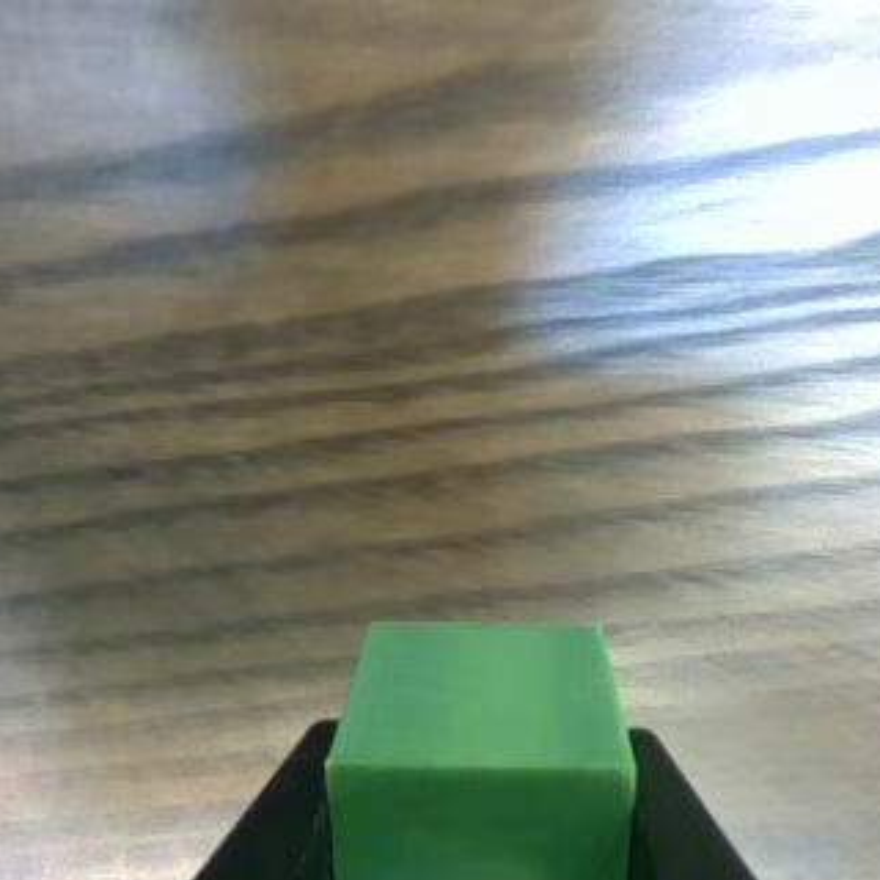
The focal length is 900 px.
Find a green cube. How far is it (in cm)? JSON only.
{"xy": [485, 757], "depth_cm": 7.5}
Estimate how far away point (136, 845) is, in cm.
13.5
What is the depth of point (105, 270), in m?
0.109
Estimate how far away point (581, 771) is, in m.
0.074
